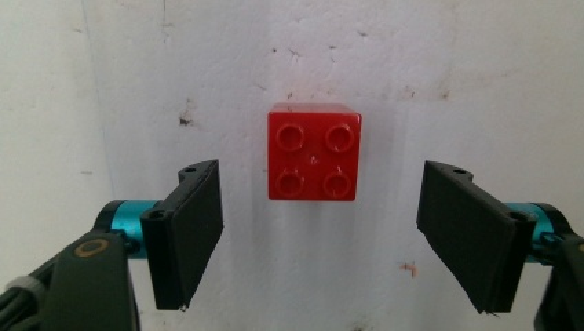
Question: What's the distance from my viewpoint to the small red plastic building brick? In inches, please. Round it.
Answer: 4 in.

